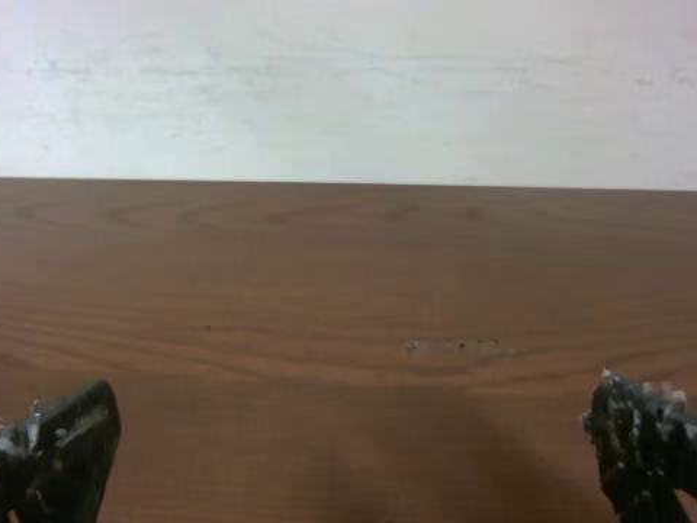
How far back from the lens is the surface at (x=327, y=163) (inches)? Answer in JSON.
Answer:
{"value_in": 22.7}
How far away does the surface at (x=684, y=305) sit from the point where this was shot (inches)? Answer in JSON.
Answer:
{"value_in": 15.1}
If I'm looking through this camera, how far away is the surface at (x=244, y=499) (inches)? Answer in JSON.
Answer:
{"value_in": 10.0}
Could you tell me how far apart the surface at (x=687, y=233) and the surface at (x=327, y=163) really are (inches)? Answer in JSON.
Answer:
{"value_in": 15.6}
Tell me the distance from the viewpoint to the surface at (x=568, y=467). (Unit: inches) Answer in JSON.
Answer:
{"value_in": 10.4}
dist the surface at (x=119, y=247) to the surface at (x=244, y=499) (inches)? Answer in JSON.
Answer:
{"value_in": 12.5}
distance camera the surface at (x=687, y=233)
(Unit: inches) Answer in JSON.
Answer:
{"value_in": 18.8}
Where along the depth axis is the surface at (x=119, y=247), counting from the camera (inches)? Answer in JSON.
Answer:
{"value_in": 18.8}
